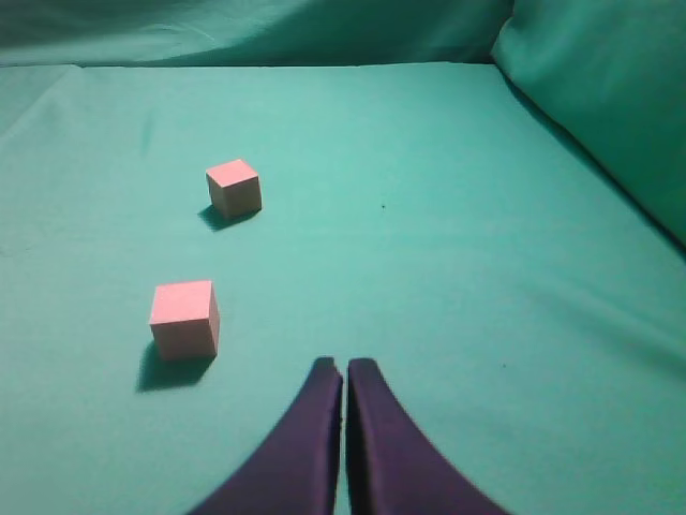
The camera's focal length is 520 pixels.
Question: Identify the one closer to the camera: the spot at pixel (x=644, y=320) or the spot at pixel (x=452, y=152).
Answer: spot at pixel (x=644, y=320)

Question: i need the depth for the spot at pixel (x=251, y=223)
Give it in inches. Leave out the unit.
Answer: 15.6

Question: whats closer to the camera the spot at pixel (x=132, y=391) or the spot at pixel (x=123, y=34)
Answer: spot at pixel (x=132, y=391)

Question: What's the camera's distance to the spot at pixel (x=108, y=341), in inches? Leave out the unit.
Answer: 12.0

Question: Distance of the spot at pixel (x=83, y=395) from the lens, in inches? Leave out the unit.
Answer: 10.9

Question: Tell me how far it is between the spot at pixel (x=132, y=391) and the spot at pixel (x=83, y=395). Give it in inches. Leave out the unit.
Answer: 1.0

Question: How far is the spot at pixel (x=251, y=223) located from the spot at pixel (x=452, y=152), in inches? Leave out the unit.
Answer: 7.9

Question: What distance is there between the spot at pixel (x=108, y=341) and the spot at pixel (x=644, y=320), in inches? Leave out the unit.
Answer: 12.3

